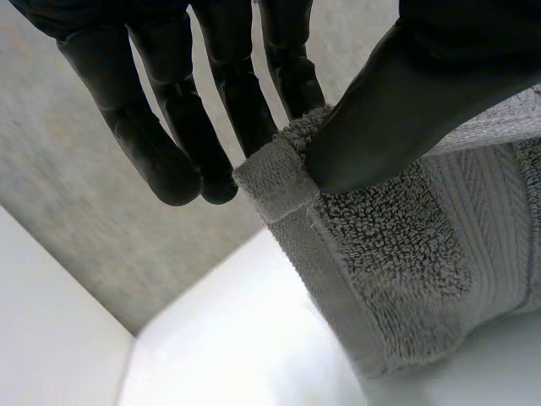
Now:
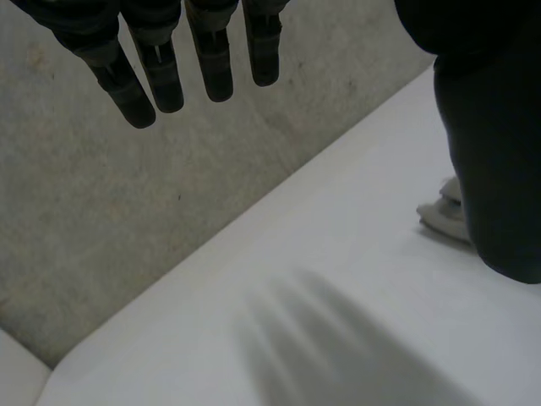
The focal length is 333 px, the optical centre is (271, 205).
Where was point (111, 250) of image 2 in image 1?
[179, 242]
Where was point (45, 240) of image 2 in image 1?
[130, 233]
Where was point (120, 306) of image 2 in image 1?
[186, 288]
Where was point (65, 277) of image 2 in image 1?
[144, 263]
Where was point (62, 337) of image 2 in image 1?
[141, 312]
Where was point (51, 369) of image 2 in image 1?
[133, 336]
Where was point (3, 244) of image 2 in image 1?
[100, 236]
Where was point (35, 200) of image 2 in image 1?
[123, 202]
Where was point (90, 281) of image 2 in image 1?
[162, 267]
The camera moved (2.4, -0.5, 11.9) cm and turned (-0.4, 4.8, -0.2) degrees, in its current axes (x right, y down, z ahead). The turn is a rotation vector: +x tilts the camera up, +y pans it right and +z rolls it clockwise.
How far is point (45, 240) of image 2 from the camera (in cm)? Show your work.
Same point in image 1: (130, 233)
Lens distortion: small
With the camera's turn undone = (130, 233) rotated by (0.4, -4.8, 0.2) degrees = (96, 231)
Disparity in x = 96 − 45 = 51 px
Pixels from centre = 96 − 271 = -175 px
Depth = (focal length × move right − pixels from centre × move ahead) / disparity = (333 × 2.4 − (-175) × 11.9) / 51 = (799.2 − (-2082.5)) / 51 = 2881.7 / 51 = 56.5 cm
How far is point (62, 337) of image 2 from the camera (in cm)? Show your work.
Same point in image 1: (141, 312)
Lens distortion: small
With the camera's turn undone = (141, 312) rotated by (0.4, -4.8, 0.2) degrees = (108, 313)
Disparity in x = 108 − 62 = 46 px
Pixels from centre = 108 − 271 = -163 px
Depth = (focal length × move right − pixels from centre × move ahead) / disparity = (333 × 2.4 − (-163) × 11.9) / 46 = (799.2 − (-1939.7)) / 46 = 2738.9 / 46 = 59.5 cm
